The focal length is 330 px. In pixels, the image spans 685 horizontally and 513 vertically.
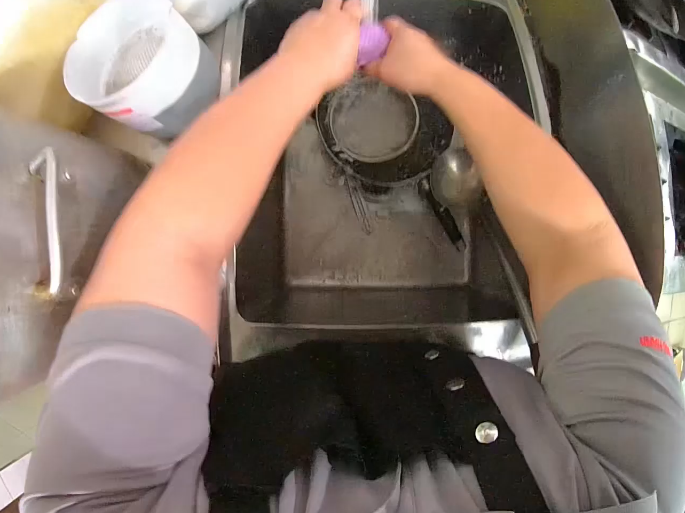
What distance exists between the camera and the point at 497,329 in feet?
1.377

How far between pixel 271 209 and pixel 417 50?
0.469 m

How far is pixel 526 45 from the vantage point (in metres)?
0.380

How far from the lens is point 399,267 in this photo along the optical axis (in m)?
0.706

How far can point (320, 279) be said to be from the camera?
69.6 centimetres

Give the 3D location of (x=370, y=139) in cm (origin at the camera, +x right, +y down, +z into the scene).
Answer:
(5.5, -22.2, 59.7)

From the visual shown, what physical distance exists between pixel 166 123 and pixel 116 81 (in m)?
0.093

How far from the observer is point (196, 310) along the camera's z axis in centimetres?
19.5

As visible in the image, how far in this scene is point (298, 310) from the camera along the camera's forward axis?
69.2 centimetres

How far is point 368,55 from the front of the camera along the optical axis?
0.332 metres

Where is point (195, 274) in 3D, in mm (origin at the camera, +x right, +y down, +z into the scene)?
(-96, 12, 199)

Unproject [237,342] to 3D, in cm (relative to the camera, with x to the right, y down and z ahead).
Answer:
(-14.0, 11.7, 41.6)

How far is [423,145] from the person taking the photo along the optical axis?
1.998 feet

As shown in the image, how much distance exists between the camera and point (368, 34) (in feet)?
1.047
